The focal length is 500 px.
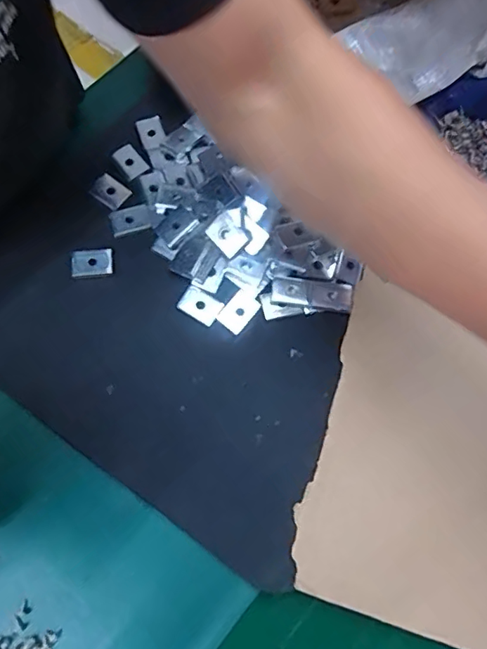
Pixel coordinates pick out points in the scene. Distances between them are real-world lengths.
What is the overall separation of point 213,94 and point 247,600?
0.286 m

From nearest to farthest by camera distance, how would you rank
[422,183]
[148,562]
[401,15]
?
[422,183] → [148,562] → [401,15]

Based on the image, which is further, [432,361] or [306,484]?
[432,361]

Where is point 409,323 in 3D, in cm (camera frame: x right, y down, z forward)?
(11.8, -0.1, 35.9)

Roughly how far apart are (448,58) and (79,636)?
0.428 m

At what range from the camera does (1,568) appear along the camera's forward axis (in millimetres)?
304

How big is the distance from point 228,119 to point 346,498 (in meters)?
0.234

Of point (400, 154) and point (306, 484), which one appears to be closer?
point (400, 154)

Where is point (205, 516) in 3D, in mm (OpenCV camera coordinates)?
(-23, 118, 311)

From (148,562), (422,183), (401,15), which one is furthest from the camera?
(401,15)

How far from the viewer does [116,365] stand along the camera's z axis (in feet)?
1.112

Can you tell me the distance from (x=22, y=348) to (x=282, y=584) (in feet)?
0.747

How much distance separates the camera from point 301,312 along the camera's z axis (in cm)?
35.3

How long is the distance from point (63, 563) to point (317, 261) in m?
0.257

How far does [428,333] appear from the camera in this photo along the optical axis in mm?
357

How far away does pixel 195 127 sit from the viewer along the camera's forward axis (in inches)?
15.41

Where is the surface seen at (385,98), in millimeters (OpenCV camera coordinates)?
(68, -109, 243)

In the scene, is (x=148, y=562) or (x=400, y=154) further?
(x=148, y=562)

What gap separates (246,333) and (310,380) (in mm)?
54

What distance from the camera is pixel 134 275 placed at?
357 millimetres

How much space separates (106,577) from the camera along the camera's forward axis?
0.998 feet

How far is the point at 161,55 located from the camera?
0.861 ft

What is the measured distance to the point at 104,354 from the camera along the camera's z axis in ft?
1.122
